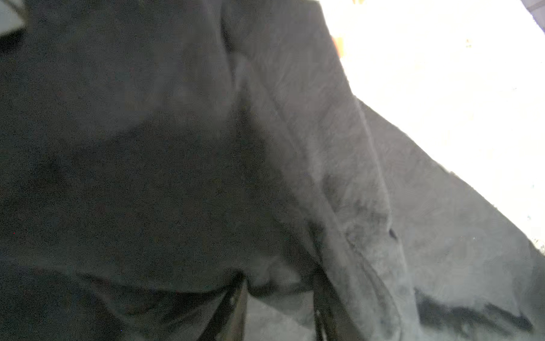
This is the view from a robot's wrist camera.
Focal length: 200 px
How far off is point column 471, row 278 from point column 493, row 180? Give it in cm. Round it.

11

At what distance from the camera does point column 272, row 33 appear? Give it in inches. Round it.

4

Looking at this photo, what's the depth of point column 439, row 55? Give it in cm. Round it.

18

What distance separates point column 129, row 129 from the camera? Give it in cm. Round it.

8

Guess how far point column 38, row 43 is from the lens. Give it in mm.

73

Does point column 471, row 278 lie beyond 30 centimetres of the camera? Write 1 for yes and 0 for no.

0

